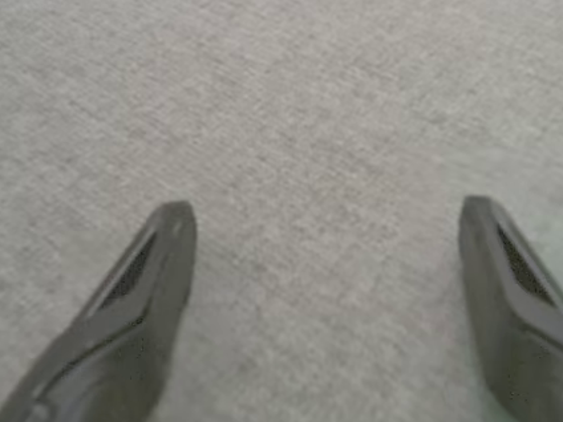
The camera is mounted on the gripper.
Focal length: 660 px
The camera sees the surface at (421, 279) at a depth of 9.9 centimeters.
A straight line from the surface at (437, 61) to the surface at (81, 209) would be 8.2 centimeters long.
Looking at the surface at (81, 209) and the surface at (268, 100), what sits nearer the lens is the surface at (81, 209).
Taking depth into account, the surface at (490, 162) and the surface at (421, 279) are 3.2 centimeters apart.
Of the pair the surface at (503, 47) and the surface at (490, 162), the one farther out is the surface at (503, 47).
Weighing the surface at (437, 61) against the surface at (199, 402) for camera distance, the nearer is the surface at (199, 402).
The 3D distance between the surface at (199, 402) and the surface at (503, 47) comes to 10.8 centimeters.
